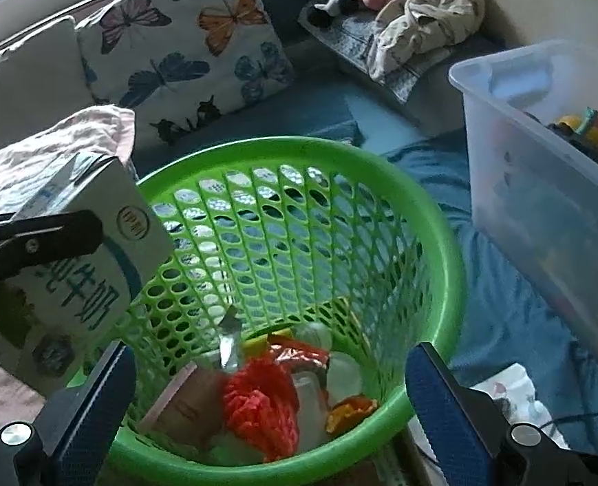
**Camera-to-red crumpled wrapper at (261, 405) range? Tell me briefly.**
Approximately 0.222 m.

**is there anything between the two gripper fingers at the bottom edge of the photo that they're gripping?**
no, those fingers are open and don't seem to be gripping anything.

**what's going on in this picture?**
a green plastic basket with crumpled wrappers and other rubbish in it sits among bedding and cushions, with a carton with chinese writing at the left, a clear plastic bin at the right and gripper fingers along the bottom.

**camera to the carton at (75, 275) distance pls
Tell me briefly.**
Around 0.164 m.

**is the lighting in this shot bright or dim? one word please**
dim

**Which object has the greater depth, the point at (11, 48) or the point at (342, 308)? Tell me briefly.**
The more distant is the point at (11, 48).

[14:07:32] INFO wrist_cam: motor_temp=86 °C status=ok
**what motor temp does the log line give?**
the log gives a motor temp of 86 °c.

